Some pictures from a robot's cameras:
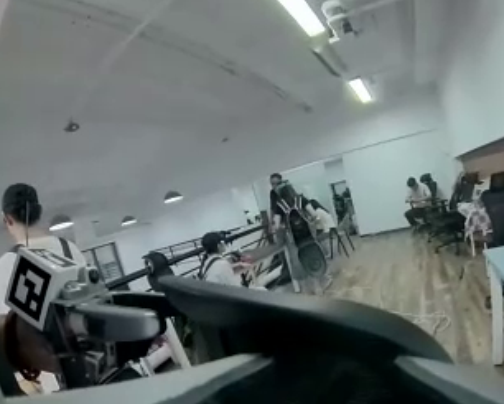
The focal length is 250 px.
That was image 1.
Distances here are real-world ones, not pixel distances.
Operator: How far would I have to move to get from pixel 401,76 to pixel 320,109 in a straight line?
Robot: Straight line: 2.15 meters.
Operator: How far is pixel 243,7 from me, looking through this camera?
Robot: 2.51 meters, roughly.
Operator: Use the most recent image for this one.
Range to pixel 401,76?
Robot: Roughly 3.99 meters from the viewpoint.
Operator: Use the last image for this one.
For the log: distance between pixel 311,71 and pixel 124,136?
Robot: It comes to 3.85 meters.
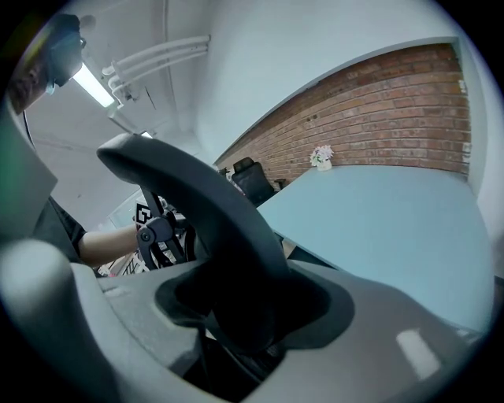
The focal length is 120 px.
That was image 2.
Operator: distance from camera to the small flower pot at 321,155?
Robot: Somewhere near 0.82 meters.
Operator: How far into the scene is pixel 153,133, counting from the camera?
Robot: Roughly 2.52 meters.
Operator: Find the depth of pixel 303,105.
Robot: About 0.79 meters.
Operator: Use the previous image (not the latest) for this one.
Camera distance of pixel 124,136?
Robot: Maybe 5.13 meters.
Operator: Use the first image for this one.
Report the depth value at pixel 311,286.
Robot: I'd say 3.44 meters.
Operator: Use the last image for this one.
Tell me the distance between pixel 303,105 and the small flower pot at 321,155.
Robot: It's about 0.46 meters.
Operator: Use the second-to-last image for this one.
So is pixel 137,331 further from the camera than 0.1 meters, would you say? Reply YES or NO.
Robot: YES
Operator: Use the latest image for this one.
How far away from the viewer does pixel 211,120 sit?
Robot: Depth: 2.19 meters.
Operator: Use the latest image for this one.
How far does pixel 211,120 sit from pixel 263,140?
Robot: Around 1.53 meters, point to point.
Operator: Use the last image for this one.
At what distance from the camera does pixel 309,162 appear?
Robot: Maybe 1.11 meters.
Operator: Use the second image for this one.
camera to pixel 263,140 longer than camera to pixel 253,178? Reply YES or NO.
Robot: NO
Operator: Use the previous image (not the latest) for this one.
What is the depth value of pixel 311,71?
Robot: It's about 4.16 meters away.
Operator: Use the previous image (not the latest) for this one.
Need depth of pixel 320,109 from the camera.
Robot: The depth is 5.80 meters.
